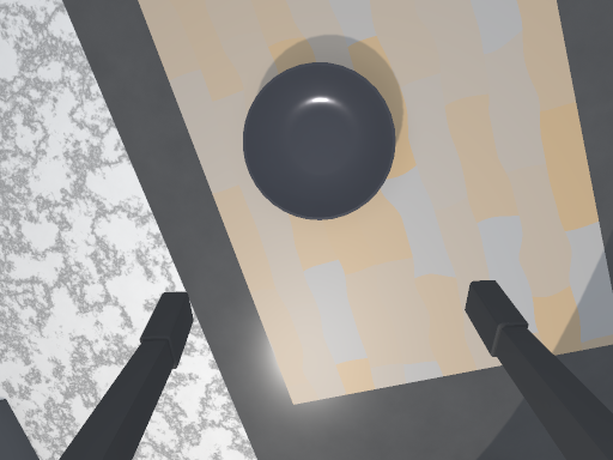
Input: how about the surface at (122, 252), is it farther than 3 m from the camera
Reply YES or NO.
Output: NO
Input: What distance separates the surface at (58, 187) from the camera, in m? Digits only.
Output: 1.199
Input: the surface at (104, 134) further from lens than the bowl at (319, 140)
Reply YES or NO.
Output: YES
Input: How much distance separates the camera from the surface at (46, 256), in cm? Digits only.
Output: 126.9
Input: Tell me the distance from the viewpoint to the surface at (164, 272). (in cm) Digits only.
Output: 121.4
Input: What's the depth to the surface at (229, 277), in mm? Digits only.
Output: 512
